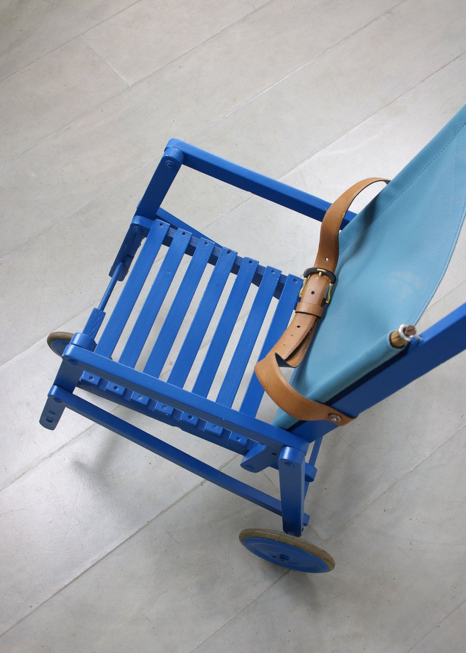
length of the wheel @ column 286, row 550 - 12 cm
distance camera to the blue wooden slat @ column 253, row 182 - 108 cm
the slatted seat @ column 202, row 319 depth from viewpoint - 109 cm
